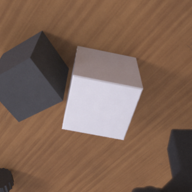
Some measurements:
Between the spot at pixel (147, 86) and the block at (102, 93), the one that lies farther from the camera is the spot at pixel (147, 86).
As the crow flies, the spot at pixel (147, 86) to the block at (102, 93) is 2.2 inches.
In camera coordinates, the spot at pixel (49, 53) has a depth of 7.0 inches.
